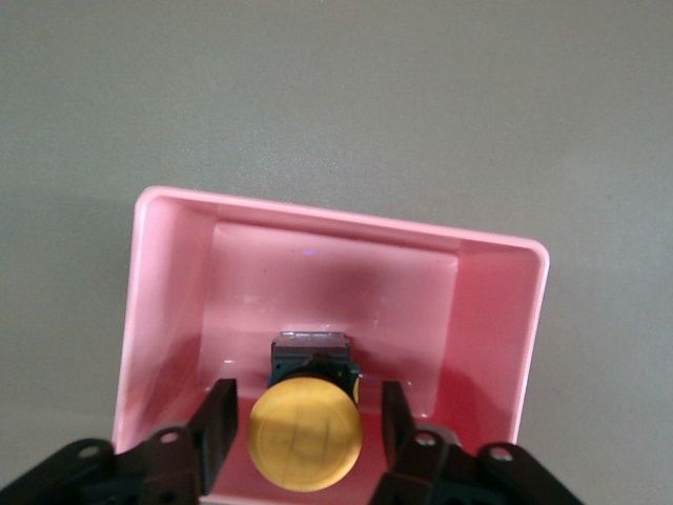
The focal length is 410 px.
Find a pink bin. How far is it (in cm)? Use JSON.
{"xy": [435, 304], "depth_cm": 21.4}
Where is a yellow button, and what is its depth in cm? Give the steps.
Pixel: (305, 426)
Edges: (247, 434), (361, 434)
Apparent size = 361 - 247 = 114 px
Actual size ≈ 3.8 cm
Depth = focal length · actual size / apparent size = 410 · 3.8 / 114 = 13.7 cm
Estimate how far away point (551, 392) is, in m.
0.22
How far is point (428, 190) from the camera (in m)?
0.21
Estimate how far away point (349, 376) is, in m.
0.17
